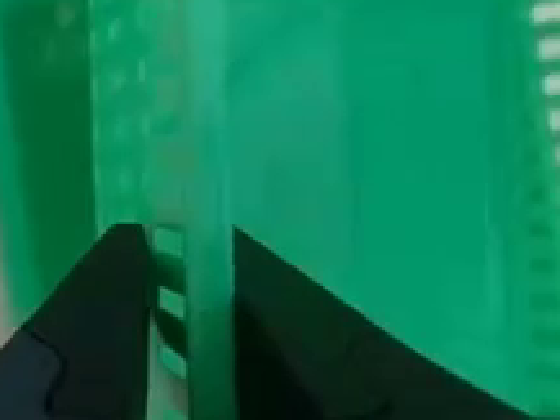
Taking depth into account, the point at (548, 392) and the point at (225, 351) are 12.9 cm apart.
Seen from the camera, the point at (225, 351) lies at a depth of 8.6 cm.
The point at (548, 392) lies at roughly 19.8 cm from the camera.
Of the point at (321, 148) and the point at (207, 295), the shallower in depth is the point at (207, 295).
